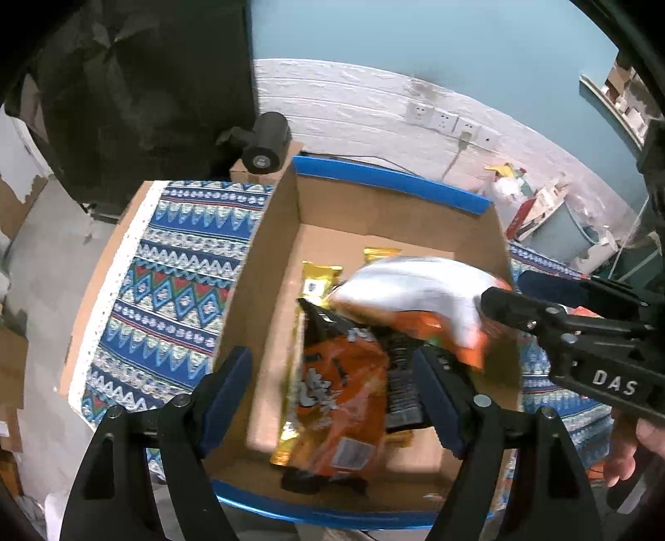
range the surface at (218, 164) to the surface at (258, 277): 24.0 in.
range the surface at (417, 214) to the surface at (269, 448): 11.9 in.
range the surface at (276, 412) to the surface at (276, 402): 0.4 in.
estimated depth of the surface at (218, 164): 25.5 in.
